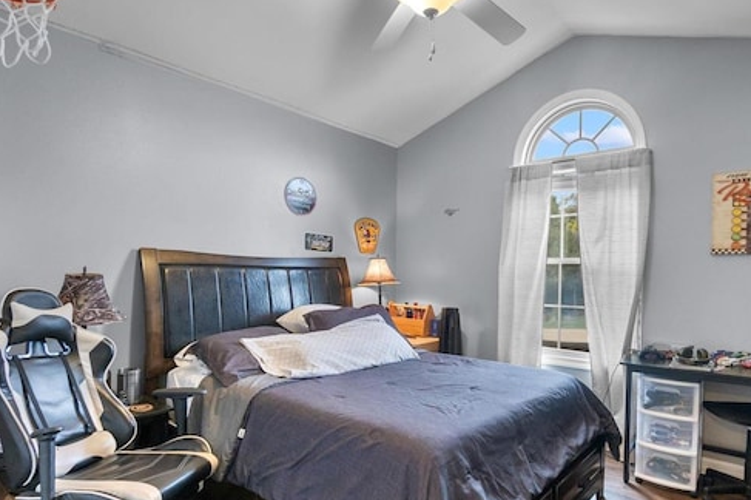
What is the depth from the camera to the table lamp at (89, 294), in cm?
235.4
